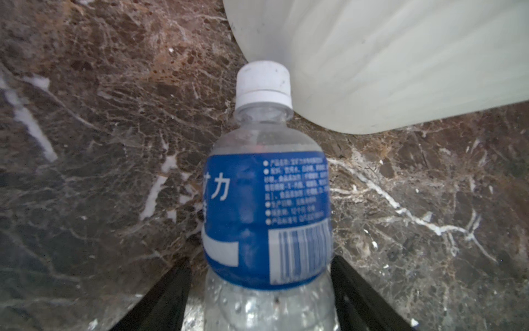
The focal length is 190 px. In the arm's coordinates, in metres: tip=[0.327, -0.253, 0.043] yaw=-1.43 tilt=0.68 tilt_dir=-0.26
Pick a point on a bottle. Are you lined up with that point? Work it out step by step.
Bottle: at (267, 237)
Spot straight below the gripper: (257, 267)
Offset right in the image ≈ -0.007 m, after correcting for the viewing angle (in raw pixels, the point is right of the landing spot)
Offset up in the image ≈ 0.021 m
Image right, in the arm's axes = (cos(yaw), sin(yaw)) = (cos(-1.43), sin(-1.43)) = (0.140, -0.990)
Image up, in the arm's axes = (-sin(yaw), cos(yaw)) = (0.990, 0.140)
Move = offset right × image right + offset up × image up = -0.007 × (0.140, -0.990) + 0.021 × (0.990, 0.140) = (0.020, 0.010) m
Goal = tip + move = (0.327, -0.253) + (0.020, 0.010) = (0.347, -0.243) m
Length of the move = √(0.020² + 0.010²) = 0.022 m
Lined up (within 0.02 m)? 0.022 ≥ 0.02, so no
